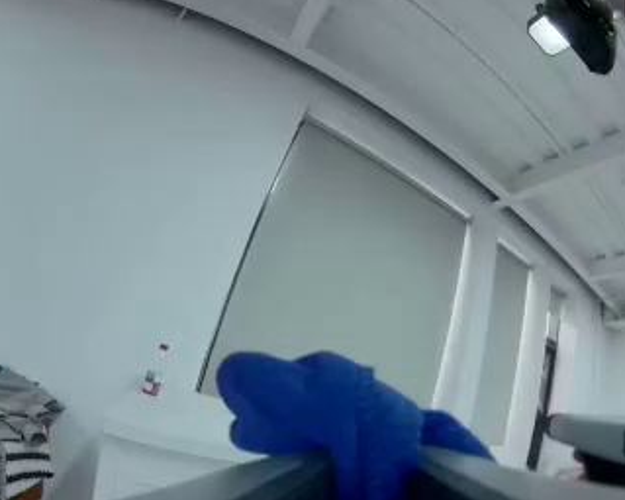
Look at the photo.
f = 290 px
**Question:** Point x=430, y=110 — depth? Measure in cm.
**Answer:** around 190.1 centimetres

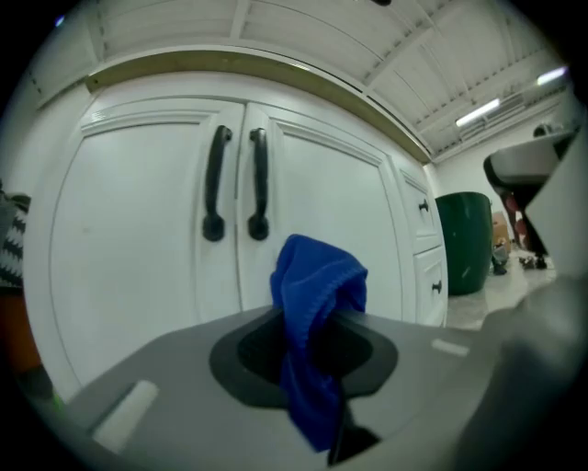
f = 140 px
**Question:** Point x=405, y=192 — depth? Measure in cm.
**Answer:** around 24.4 centimetres

